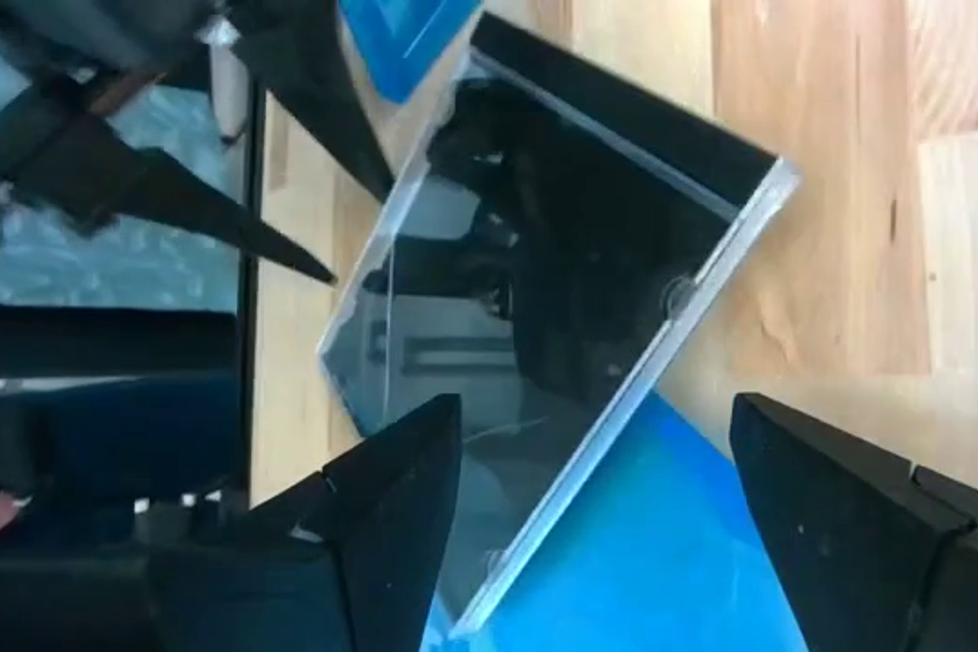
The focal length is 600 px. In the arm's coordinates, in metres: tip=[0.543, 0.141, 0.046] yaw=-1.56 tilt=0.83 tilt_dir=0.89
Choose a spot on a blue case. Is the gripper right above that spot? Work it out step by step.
Blue case: at (647, 529)
Going straight down, the gripper lands at: (717, 423)
Error right in the picture ~ -0.018 m
Error up in the picture ~ -0.026 m
Picture right, in the arm's axes = (cos(yaw), sin(yaw)) = (cos(-1.56), sin(-1.56)) = (0.011, -1.000)
Picture up, in the arm's axes = (-sin(yaw), cos(yaw)) = (1.000, 0.011)
Move = error right * picture right + error up * picture up = -0.018 * (0.011, -1.000) + (-0.026) * (1.000, 0.011) = (-0.026, 0.018) m
Goal = tip + move = (0.543, 0.141) + (-0.026, 0.018) = (0.517, 0.159) m
Length of the move = sqrt((-0.026)**2 + 0.018**2) = 0.032 m
Lined up (within 0.02 m)? 0.032 >= 0.02, so no
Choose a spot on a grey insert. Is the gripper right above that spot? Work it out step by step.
Grey insert: at (539, 308)
Going straight down, the gripper lands at: (717, 423)
Error right in the picture ~ -0.041 m
Error up in the picture ~ 0.030 m
Picture right, in the arm's axes = (cos(yaw), sin(yaw)) = (cos(-1.56), sin(-1.56)) = (0.011, -1.000)
Picture up, in the arm's axes = (-sin(yaw), cos(yaw)) = (1.000, 0.011)
Move = error right * picture right + error up * picture up = -0.041 * (0.011, -1.000) + 0.030 * (1.000, 0.011) = (0.030, 0.041) m
Goal = tip + move = (0.543, 0.141) + (0.030, 0.041) = (0.573, 0.182) m
Length of the move = sqrt(0.030**2 + 0.041**2) = 0.051 m
Lined up (within 0.02 m)? 0.051 >= 0.02, so no
